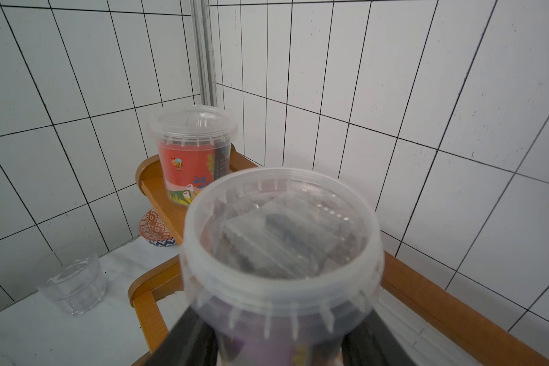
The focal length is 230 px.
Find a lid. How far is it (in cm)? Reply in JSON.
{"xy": [204, 124], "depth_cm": 18.7}
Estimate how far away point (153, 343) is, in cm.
23.1
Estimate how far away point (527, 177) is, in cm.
25.4
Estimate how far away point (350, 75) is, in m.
0.355
